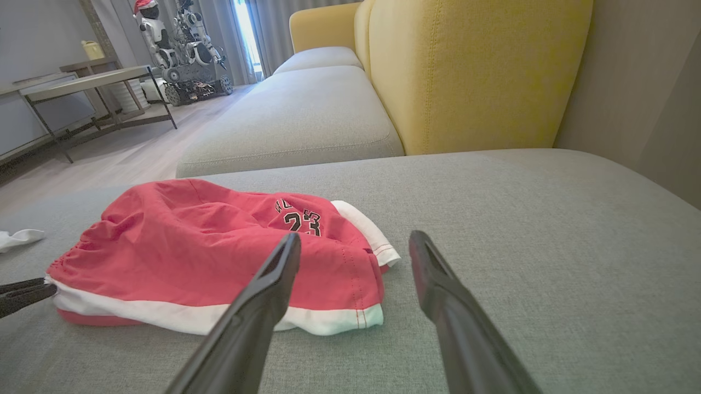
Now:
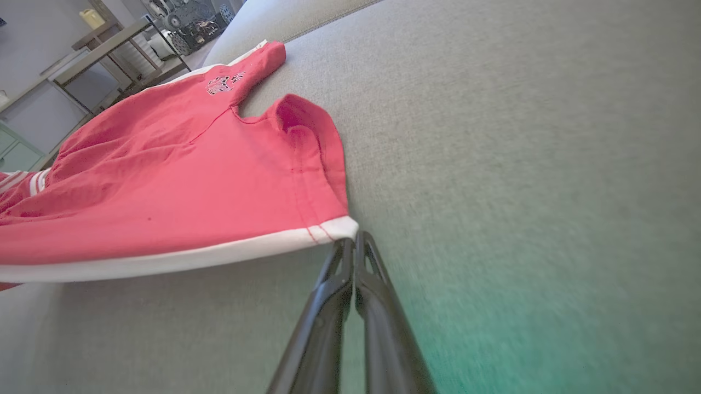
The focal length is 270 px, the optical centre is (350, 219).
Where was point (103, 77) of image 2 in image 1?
[80, 104]
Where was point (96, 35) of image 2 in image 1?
[90, 65]
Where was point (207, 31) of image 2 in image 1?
[203, 92]
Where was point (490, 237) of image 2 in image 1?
out of view
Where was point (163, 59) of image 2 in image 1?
[150, 101]
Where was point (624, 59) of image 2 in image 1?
[532, 327]
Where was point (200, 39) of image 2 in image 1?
[193, 96]
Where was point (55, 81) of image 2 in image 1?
[26, 96]
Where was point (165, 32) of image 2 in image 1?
[161, 80]
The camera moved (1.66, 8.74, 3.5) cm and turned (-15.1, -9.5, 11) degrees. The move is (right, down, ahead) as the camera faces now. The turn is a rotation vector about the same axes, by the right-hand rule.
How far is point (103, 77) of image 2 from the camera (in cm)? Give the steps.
Match in image 1: (80, 104)
Lens distortion: too large to triangulate
Depth by eye: about 215.7 cm
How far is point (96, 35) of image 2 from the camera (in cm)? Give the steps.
Match in image 1: (90, 65)
Lens distortion: too large to triangulate
Depth by eye: about 215.8 cm
